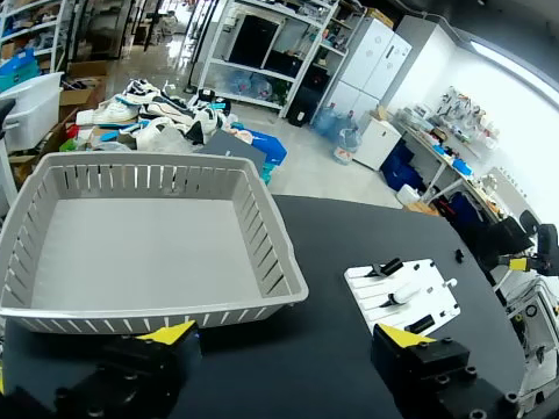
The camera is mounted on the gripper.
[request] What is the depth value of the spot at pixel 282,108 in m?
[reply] 3.14 m.
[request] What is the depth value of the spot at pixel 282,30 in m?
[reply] 2.68 m.
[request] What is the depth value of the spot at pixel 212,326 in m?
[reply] 0.24 m.
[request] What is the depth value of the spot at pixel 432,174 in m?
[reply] 2.91 m.
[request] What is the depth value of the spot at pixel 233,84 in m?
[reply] 2.85 m.
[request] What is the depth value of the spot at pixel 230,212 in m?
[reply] 0.40 m.
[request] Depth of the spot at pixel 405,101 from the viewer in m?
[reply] 3.22 m.
